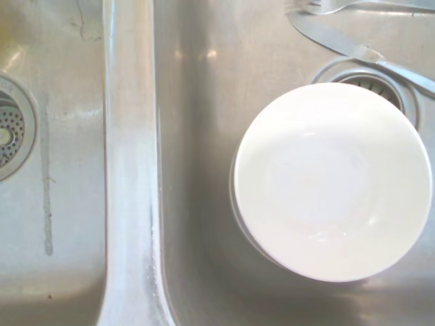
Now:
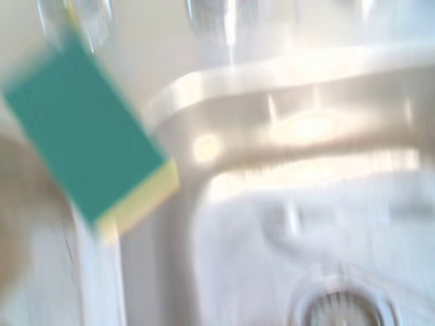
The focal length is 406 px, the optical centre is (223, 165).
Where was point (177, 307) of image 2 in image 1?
[195, 61]
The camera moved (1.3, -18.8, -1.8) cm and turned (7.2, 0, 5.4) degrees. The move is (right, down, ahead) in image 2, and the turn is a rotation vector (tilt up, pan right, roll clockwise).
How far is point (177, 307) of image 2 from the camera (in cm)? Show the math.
Match in image 1: (195, 61)
Lens distortion: small
With the camera's turn undone = (195, 61) rotated by (-7.2, 0, -5.4) degrees = (189, 117)
Disparity in y = 117 - 307 = -190 px
Pixels from centre = 117 - 165 = -48 px
Depth = (focal length * move down - pixels from centre * move ahead) / disparity = (406 * (-18.8) - (-48) * (-1.8)) / (-190) = (-7632.8 - 86.4) / (-190) = -7719.2 / (-190) = 40.6 cm
